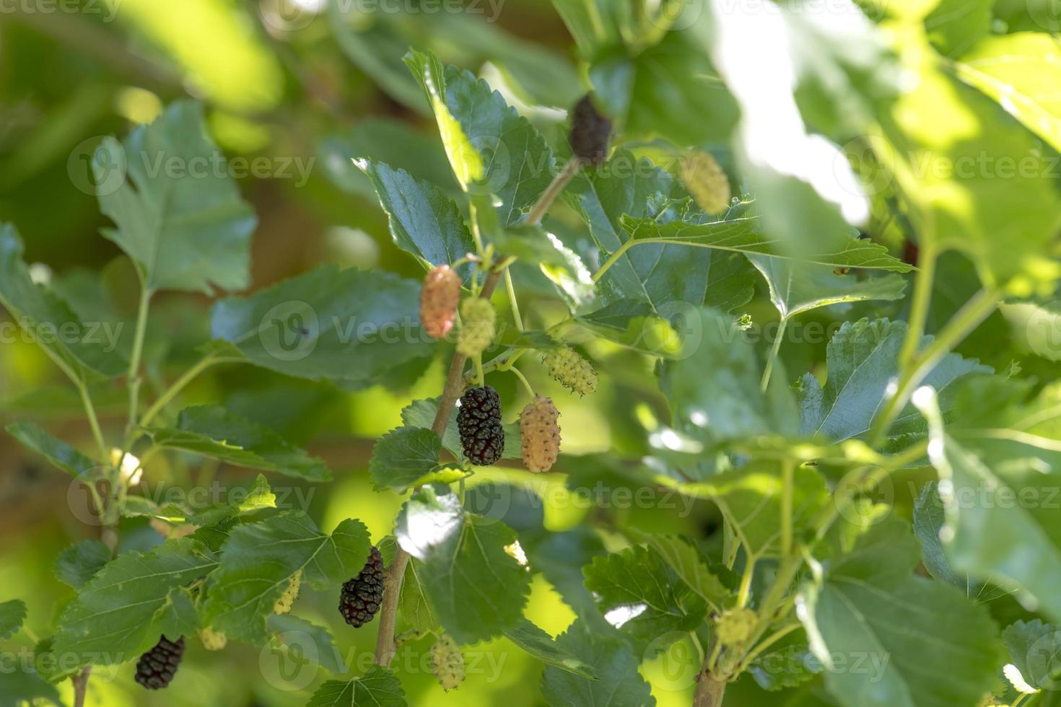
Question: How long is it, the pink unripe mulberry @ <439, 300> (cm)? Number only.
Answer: 2.0

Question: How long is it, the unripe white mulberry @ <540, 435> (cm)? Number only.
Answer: 2.2

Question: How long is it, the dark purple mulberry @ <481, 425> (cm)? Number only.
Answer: 2.2

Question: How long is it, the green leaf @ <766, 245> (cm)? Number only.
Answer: 8.3

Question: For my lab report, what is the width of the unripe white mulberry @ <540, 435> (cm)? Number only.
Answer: 1.1

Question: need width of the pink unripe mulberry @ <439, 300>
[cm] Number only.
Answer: 1.1

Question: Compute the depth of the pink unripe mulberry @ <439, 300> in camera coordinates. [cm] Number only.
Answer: 40.5

